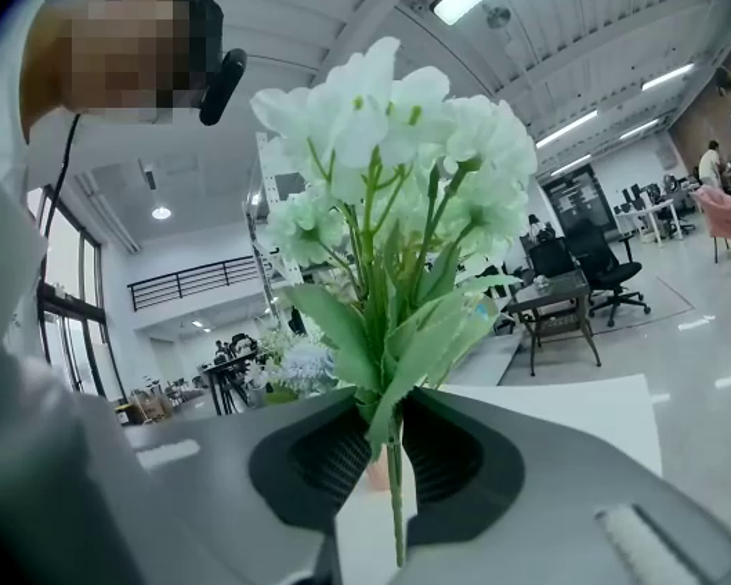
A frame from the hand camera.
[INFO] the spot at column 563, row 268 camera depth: 69.3 in
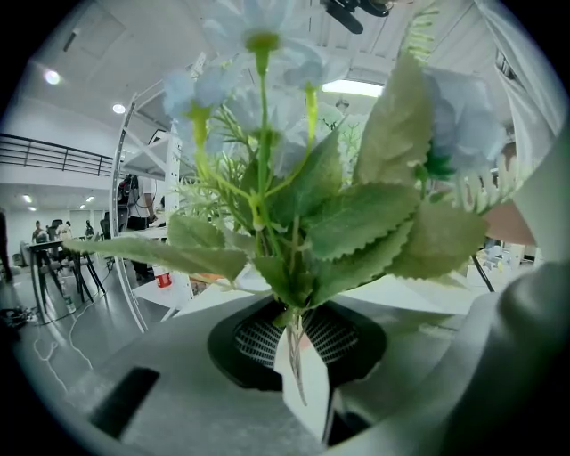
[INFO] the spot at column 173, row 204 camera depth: 15.6 in
